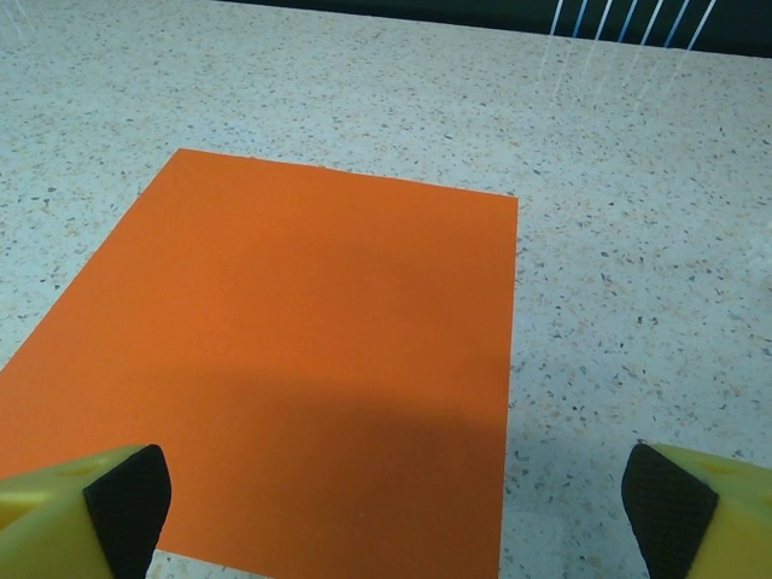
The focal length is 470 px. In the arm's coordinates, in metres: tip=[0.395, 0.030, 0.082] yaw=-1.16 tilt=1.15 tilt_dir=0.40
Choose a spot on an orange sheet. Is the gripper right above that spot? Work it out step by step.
Orange sheet: pixel (296, 326)
Where the gripper would land: (385, 549)
Offset right in the picture ≈ -0.039 m
Offset up in the picture ≈ 0.084 m
Picture right, in the arm's axes = (cos(yaw), sin(yaw)) = (cos(-1.16), sin(-1.16)) = (0.399, -0.917)
Picture up, in the arm's axes = (-sin(yaw), cos(yaw)) = (0.917, 0.399)
Move = offset right * picture right + offset up * picture up = -0.039 * (0.399, -0.917) + 0.084 * (0.917, 0.399) = (0.061, 0.069) m
New position = tip + move = (0.395, 0.030) + (0.061, 0.069) = (0.456, 0.099) m
Distance to move = sqrt(0.061^2 + 0.069^2) = 0.092 m
Lined up (within 0.02 m)? 0.092 >= 0.02, so no
